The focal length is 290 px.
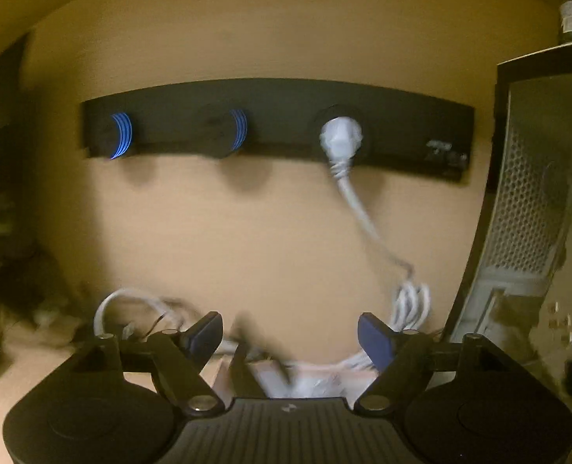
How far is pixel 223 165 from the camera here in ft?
1.082

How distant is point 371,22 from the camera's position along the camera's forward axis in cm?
24.3

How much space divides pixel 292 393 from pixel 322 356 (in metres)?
0.076

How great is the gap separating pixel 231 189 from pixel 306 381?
10.01 inches

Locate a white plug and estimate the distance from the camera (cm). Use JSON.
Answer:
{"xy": [340, 137], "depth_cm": 23.1}

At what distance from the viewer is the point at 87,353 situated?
6.7cm

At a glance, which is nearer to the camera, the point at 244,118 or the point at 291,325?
the point at 244,118

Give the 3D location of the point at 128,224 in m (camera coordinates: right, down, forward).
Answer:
(-0.226, -0.014, 0.378)

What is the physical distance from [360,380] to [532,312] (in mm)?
223

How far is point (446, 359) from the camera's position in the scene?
0.075 m

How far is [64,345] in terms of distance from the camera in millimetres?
381

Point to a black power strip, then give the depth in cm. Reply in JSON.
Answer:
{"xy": [277, 121], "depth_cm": 28.6}

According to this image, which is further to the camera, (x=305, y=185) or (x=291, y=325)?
(x=291, y=325)

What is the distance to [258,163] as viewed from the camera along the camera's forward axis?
1.060 feet

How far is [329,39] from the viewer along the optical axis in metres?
0.258

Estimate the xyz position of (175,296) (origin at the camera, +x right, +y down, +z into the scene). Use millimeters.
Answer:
(-163, 94, 401)

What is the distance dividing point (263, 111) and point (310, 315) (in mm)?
258

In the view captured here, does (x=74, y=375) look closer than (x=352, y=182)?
Yes

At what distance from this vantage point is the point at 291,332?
0.386 meters
